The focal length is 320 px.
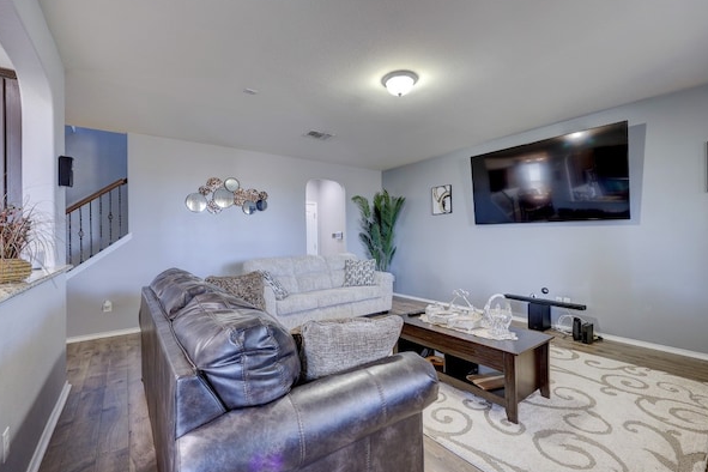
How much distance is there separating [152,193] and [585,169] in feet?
17.3

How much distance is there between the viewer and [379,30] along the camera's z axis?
85.7 inches

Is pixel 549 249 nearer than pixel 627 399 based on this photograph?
No

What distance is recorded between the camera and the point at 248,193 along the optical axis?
4905mm

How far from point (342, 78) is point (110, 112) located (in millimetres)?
2544

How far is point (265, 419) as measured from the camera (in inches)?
37.9

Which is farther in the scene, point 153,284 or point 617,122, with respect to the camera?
point 617,122

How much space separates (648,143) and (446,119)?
2046 millimetres

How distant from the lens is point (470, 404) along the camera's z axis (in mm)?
2248

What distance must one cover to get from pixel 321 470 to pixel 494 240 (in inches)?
169

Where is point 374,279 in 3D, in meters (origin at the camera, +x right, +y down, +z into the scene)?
(0.30, 0.66, 4.82)

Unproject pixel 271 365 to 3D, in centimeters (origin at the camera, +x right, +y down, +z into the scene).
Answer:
(-27, 42, 102)

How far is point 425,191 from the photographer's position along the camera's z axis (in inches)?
225

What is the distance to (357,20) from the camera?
2080 millimetres

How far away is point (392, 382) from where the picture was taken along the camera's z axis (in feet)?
4.08

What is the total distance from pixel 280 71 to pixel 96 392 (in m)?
2.94

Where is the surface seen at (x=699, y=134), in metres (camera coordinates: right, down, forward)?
(3.26, -0.96, 3.11)

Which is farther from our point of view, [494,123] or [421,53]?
[494,123]

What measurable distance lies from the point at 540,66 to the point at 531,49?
314mm

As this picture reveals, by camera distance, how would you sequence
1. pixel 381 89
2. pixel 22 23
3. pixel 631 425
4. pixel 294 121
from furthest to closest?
pixel 294 121 > pixel 381 89 > pixel 631 425 > pixel 22 23

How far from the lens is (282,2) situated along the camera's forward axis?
1.91 meters

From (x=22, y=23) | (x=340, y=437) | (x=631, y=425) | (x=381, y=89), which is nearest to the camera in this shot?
(x=340, y=437)

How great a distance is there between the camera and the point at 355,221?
6273mm
